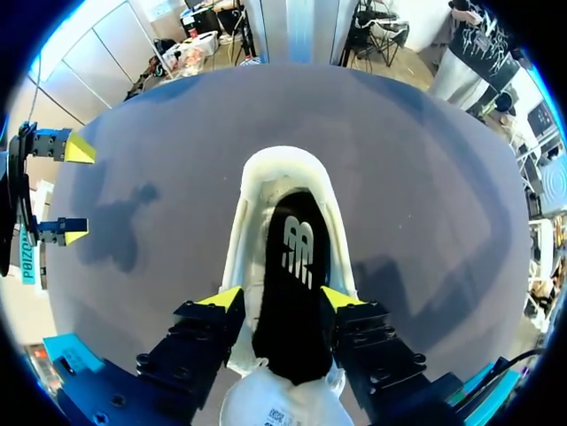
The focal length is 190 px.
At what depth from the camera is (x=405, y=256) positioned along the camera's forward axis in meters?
0.189

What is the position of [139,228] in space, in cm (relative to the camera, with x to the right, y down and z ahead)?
(-20.6, 1.6, 21.3)

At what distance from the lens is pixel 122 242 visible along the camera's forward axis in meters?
0.211

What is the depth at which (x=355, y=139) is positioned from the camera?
22.0 cm

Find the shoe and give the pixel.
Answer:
(283, 165)

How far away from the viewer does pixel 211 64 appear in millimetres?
1318

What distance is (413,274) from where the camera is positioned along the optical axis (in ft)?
0.601

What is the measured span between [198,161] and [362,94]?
0.901ft

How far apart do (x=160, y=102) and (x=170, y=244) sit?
28.5cm

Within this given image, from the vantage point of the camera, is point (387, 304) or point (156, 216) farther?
point (156, 216)

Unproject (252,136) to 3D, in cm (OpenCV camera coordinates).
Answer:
(-4.0, -10.6, 22.8)

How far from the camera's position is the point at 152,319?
187 mm

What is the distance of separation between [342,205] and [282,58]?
0.608 m

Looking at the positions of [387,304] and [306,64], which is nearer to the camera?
[387,304]

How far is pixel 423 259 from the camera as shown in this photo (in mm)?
186

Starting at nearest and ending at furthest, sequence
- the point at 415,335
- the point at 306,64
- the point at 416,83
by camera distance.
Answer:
the point at 415,335 → the point at 306,64 → the point at 416,83

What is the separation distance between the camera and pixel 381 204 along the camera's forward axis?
202mm

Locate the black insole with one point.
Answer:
(298,265)

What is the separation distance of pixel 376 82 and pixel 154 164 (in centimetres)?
40.3

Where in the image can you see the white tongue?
(281,405)
